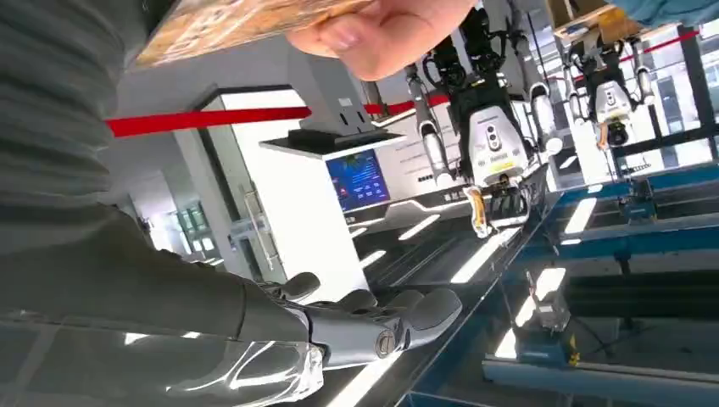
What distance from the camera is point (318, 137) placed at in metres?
1.260

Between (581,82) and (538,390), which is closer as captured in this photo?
(538,390)

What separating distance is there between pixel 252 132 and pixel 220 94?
533 mm

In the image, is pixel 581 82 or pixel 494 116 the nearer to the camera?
pixel 494 116

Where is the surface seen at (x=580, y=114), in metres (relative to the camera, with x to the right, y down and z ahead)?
(2.257, -0.948, 3.732)

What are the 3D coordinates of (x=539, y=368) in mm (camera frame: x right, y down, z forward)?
(1053, 951, 2134)

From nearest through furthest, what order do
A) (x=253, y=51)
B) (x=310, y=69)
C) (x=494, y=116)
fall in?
(x=310, y=69) → (x=494, y=116) → (x=253, y=51)

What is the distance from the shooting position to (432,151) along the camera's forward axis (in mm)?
1984

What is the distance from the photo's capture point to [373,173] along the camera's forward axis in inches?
311.38

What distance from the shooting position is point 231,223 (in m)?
3.589

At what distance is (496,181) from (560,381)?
1.220 m

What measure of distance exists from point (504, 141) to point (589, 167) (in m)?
3.947

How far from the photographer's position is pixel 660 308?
2.677 metres

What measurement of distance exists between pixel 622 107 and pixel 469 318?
2407mm

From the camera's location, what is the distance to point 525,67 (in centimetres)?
185.4

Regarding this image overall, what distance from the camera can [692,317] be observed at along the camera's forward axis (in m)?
2.498

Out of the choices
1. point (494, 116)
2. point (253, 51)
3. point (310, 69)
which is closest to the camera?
point (310, 69)

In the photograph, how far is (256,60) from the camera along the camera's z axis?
2.973m

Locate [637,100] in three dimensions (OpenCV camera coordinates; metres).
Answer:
(2.582, -0.988, 3.384)

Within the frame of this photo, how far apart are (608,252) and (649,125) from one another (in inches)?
98.08

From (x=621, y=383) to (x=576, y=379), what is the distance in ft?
0.680

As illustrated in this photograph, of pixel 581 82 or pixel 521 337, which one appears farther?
pixel 581 82

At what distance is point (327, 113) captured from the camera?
1260mm
